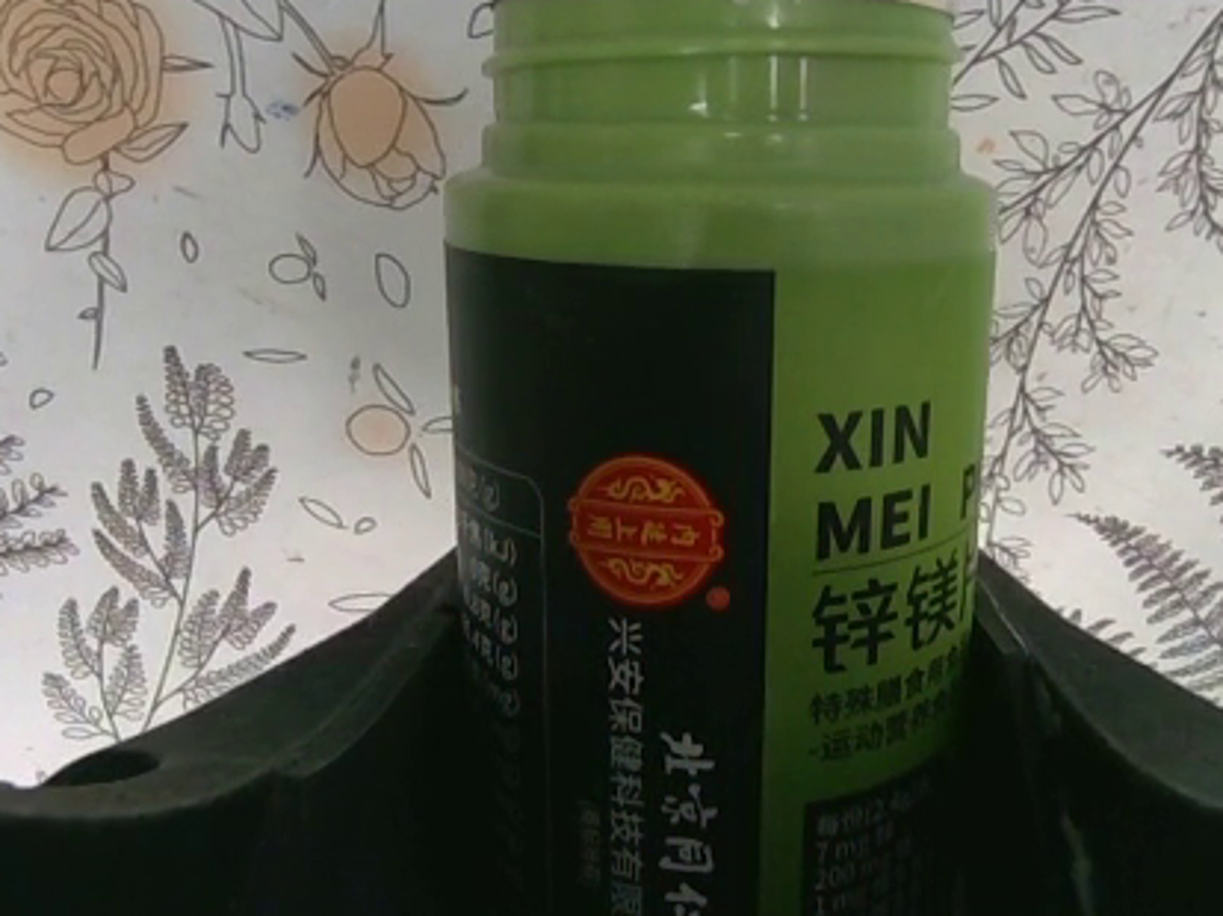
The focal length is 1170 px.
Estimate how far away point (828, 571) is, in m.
0.089
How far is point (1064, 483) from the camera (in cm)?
18.7
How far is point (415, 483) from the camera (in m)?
0.180
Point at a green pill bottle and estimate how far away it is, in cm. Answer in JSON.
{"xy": [719, 231], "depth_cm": 8.2}
